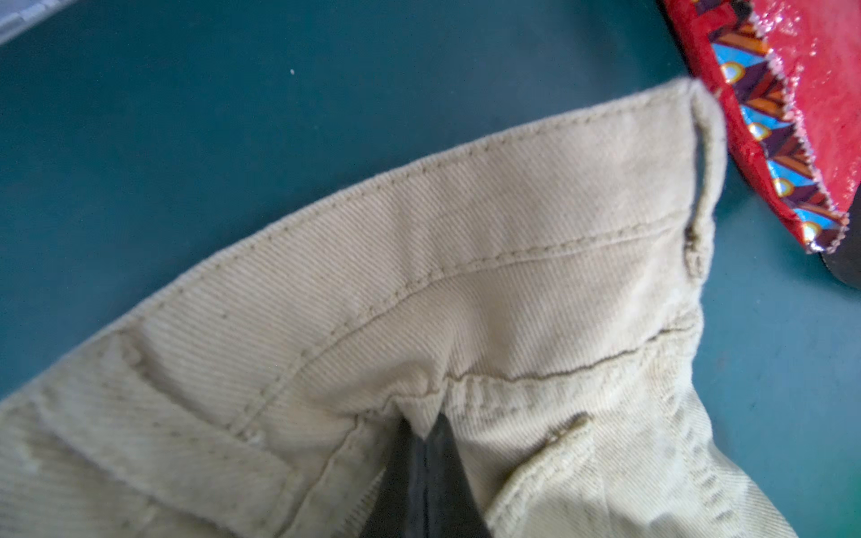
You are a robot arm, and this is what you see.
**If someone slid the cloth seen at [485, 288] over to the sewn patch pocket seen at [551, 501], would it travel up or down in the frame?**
Down

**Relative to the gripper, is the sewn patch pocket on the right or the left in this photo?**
Right

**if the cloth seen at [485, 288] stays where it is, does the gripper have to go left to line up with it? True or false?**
False

